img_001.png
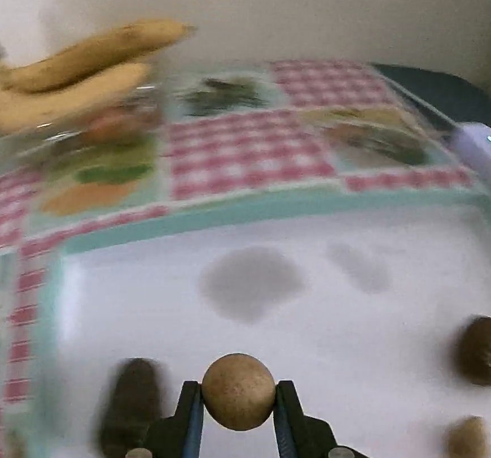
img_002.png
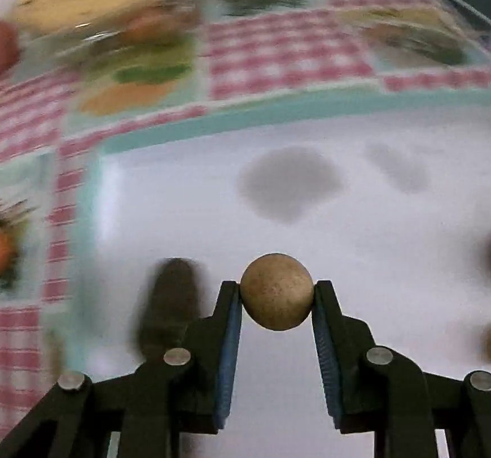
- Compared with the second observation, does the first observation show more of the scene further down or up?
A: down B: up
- B
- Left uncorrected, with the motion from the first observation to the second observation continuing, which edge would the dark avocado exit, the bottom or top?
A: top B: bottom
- A
